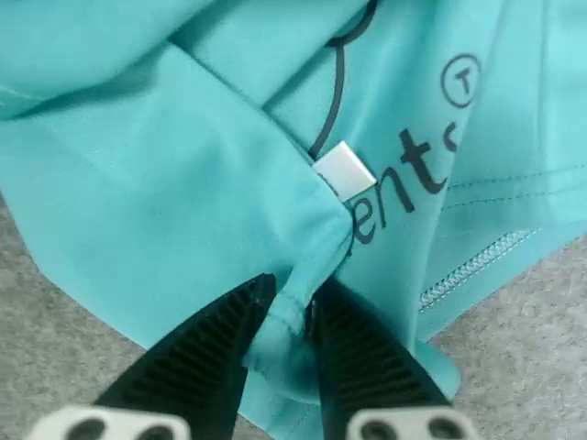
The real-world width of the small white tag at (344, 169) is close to 15 millimeters.
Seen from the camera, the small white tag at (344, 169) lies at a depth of 121 millimeters.
